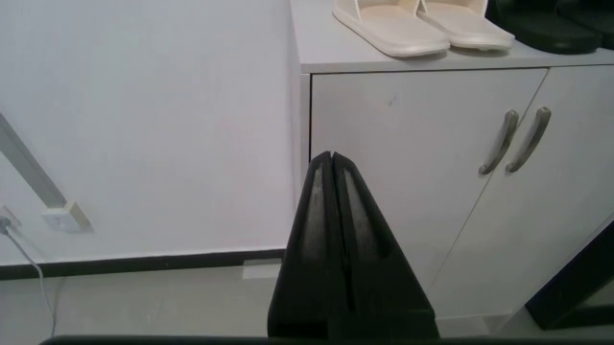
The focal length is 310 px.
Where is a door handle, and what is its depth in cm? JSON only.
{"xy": [544, 114], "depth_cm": 33.8}
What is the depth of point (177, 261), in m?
0.889
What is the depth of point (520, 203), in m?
0.452
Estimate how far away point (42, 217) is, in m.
0.713
